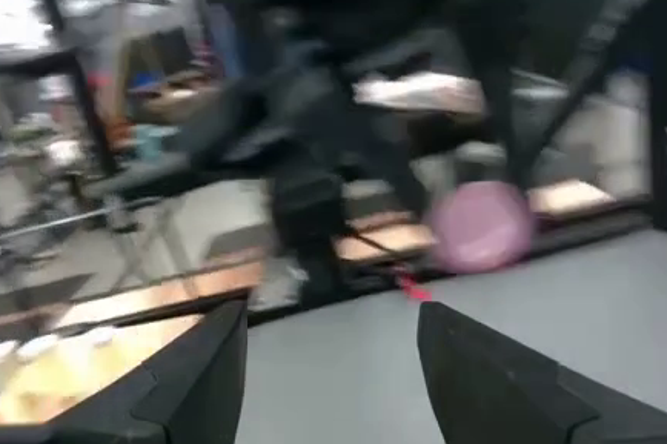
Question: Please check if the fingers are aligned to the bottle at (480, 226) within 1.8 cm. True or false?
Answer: false

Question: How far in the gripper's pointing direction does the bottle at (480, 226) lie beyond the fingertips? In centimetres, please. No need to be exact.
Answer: 4 cm from the fingertips.

